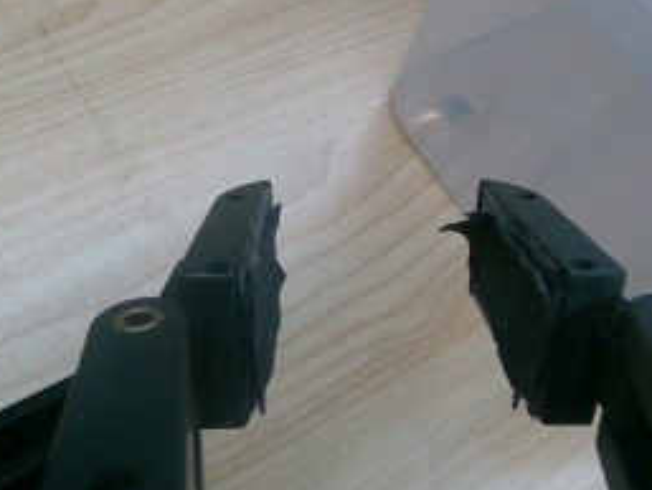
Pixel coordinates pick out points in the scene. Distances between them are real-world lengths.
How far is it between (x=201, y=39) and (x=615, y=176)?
0.516 feet

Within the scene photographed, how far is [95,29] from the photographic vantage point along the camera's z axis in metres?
0.21

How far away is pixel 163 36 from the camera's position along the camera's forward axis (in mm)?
212

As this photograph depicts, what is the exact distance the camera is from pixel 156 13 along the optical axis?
0.707 ft

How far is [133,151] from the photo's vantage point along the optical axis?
7.50 inches

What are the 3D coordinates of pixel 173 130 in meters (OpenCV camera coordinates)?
(-0.054, -0.041, 0.196)

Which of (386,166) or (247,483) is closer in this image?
(247,483)

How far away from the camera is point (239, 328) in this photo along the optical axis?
0.08m

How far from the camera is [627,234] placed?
14.7cm

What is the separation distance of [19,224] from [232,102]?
8.3 centimetres

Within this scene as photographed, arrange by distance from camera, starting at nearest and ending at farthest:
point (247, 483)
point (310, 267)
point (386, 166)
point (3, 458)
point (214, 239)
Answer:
1. point (3, 458)
2. point (214, 239)
3. point (247, 483)
4. point (310, 267)
5. point (386, 166)

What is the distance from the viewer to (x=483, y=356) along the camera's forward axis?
183 millimetres

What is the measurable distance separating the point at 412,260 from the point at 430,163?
4.2cm

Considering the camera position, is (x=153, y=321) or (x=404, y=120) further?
(x=404, y=120)

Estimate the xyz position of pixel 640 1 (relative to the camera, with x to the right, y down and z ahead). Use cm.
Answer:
(6.7, -5.2, 11.3)

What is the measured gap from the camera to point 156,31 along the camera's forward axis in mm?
212

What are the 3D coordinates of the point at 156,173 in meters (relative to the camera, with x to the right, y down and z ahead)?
(-0.058, -0.024, 0.189)

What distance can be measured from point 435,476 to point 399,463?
0.01 meters

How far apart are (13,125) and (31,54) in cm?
3.1

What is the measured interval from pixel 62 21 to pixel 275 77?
0.08 meters

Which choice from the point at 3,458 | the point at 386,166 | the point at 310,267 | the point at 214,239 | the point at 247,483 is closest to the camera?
the point at 3,458

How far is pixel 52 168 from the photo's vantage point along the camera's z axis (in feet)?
0.60

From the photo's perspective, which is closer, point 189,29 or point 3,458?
point 3,458
